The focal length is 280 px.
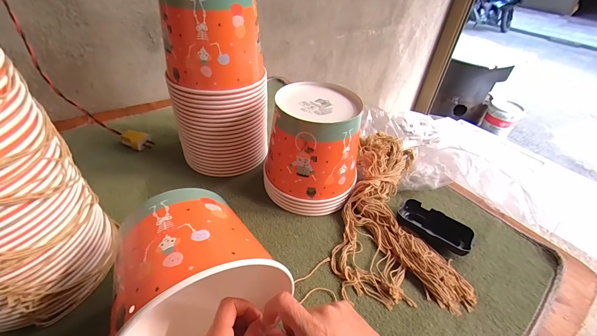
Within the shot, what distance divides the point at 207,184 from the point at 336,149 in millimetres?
248

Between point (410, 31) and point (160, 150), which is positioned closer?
point (160, 150)

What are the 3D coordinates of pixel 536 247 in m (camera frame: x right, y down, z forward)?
(0.373, 0.125, 0.434)

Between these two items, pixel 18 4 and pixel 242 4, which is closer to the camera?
pixel 242 4

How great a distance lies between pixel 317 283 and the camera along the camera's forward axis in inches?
14.63

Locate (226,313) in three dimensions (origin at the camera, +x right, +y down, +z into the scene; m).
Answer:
(-0.072, 0.146, 0.278)

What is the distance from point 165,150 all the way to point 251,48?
0.285m

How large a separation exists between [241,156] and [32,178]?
0.932ft

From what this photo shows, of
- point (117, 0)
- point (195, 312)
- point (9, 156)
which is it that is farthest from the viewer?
point (117, 0)

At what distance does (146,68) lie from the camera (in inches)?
26.42

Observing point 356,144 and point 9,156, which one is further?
point 356,144

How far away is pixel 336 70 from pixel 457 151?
0.696 meters

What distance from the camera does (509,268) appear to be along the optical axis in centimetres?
40.7

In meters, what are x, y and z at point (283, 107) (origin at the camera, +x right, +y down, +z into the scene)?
(-0.021, -0.083, 0.384)

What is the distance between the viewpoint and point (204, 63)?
391mm

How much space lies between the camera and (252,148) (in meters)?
0.507

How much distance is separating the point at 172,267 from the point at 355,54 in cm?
106.9

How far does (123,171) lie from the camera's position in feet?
1.637

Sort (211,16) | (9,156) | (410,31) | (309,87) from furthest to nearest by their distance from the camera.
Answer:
(410,31)
(309,87)
(211,16)
(9,156)

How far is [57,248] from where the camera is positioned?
29.1 centimetres

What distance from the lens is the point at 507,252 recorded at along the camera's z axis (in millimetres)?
427

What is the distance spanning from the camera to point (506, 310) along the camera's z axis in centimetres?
35.9

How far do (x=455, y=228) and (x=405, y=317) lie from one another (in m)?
0.171
